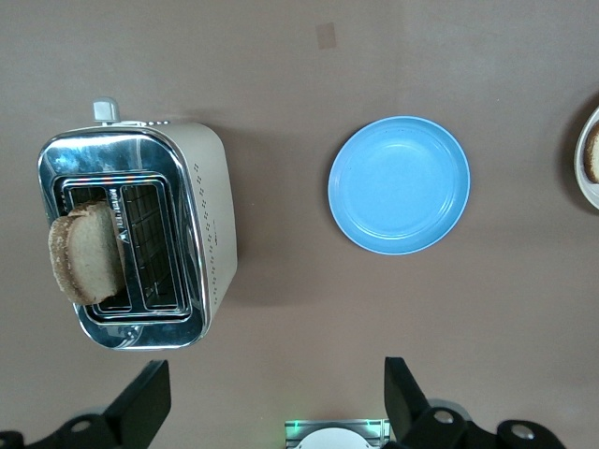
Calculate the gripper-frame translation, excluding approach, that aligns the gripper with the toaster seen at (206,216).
To center the toaster seen at (206,216) on the tool axis, the gripper moves 96 millimetres to the left and 54 millimetres up.

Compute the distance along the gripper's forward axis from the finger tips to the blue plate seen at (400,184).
The gripper's remaining advance to be level with the blue plate seen at (400,184) is 370 millimetres.

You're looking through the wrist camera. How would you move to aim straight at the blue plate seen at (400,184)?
For a straight-on approach to the blue plate seen at (400,184), shift the end effector 151 millimetres to the right and 93 millimetres up.

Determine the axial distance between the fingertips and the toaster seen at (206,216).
The fingertips would draw level with the toaster seen at (206,216) after a forward move of 240 millimetres.

